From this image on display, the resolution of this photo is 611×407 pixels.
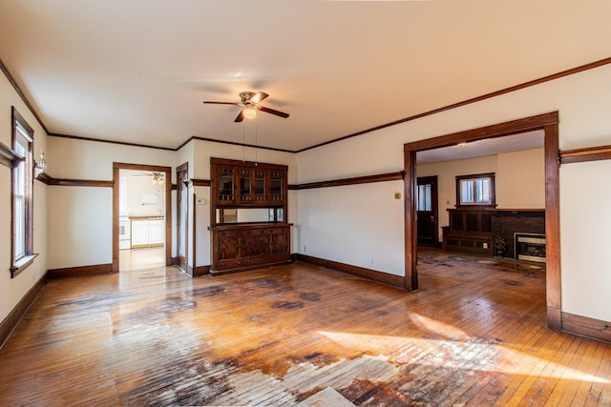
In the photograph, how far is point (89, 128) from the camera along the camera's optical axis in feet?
16.7

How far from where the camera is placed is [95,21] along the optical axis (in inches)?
86.2

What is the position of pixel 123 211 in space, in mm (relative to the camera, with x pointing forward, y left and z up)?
(9797, 6342, -266)

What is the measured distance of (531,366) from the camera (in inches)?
94.6

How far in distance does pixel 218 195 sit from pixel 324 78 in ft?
12.0

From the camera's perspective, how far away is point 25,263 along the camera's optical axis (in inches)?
143

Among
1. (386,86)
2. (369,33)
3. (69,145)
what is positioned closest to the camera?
(369,33)

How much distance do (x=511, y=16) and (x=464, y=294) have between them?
3744 mm

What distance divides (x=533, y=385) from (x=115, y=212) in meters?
7.04

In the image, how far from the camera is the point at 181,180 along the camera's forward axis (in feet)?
21.3

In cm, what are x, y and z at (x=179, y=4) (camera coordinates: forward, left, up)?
(201, 90, 143)

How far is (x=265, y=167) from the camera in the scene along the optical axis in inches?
263

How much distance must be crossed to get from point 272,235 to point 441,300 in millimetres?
3753

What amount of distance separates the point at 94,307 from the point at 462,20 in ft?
17.5

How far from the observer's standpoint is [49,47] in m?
2.54

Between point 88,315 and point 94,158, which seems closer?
point 88,315

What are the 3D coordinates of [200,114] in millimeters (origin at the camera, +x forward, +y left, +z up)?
(4367, 1625, 1380)

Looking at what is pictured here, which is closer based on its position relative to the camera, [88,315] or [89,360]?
[89,360]

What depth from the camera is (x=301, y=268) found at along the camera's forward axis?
6.30 metres

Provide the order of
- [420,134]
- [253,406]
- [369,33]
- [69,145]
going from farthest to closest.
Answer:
[69,145], [420,134], [369,33], [253,406]

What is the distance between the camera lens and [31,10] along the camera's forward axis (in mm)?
2070

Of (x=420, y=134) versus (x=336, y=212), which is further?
(x=336, y=212)

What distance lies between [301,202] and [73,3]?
5.60 meters
